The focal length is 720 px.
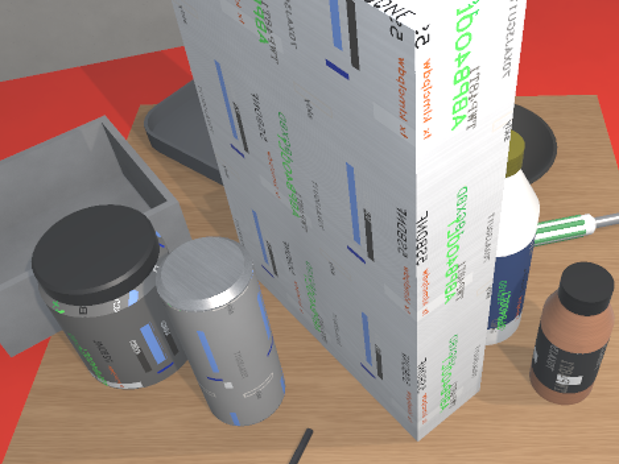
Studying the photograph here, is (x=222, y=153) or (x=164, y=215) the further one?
(x=164, y=215)

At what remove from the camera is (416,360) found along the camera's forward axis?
1.266 feet

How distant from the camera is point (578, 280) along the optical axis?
1.311ft

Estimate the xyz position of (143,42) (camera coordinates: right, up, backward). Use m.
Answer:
(-0.220, 0.253, -1.005)

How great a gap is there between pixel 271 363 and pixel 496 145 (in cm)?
21.0

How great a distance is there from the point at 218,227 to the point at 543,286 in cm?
26.7

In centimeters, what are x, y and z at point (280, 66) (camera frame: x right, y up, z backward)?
(-1.3, 7.6, -33.9)

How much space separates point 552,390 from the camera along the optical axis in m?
0.452

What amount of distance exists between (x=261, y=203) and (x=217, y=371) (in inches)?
4.26

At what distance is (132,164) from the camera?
595mm

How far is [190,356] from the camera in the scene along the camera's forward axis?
0.427 metres

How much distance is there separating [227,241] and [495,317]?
18.9 centimetres

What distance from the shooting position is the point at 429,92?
264 mm

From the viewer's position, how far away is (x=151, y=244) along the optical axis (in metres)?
0.452

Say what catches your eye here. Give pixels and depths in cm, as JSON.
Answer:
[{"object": "bin", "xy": [25, 207], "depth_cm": 62.9}, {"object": "bottle", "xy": [573, 334], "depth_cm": 40.6}, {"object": "jar", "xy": [110, 294], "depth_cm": 43.7}]

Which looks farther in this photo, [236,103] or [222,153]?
[222,153]

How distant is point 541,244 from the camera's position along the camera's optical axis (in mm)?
551
